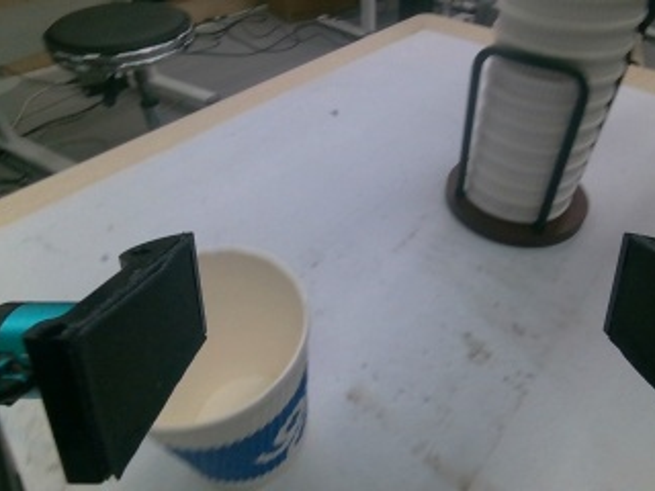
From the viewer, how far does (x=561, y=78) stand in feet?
0.765

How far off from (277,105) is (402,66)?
0.171 meters

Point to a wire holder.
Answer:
(529, 134)

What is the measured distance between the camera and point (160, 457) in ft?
0.737

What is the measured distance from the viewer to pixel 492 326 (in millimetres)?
262

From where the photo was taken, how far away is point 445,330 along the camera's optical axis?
263 mm

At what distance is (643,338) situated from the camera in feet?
0.250

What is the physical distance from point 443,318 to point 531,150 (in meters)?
0.118

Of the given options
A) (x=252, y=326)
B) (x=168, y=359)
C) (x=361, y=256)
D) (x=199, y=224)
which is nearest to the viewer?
(x=168, y=359)

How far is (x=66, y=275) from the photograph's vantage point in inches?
12.65

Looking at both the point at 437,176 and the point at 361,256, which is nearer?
the point at 361,256

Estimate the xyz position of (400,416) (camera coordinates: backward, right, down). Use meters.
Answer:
(-0.228, 0.038, 0.089)

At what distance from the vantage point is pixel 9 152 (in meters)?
1.562

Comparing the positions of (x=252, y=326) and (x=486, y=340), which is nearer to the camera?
(x=252, y=326)

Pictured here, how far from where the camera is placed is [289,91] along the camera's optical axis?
501 millimetres

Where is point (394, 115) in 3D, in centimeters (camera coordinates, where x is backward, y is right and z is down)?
(-45.1, 6.9, -13.3)

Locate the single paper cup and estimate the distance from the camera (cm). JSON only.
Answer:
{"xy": [238, 373], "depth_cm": 24.4}

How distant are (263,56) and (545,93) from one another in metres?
2.115

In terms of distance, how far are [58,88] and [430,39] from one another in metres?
1.959
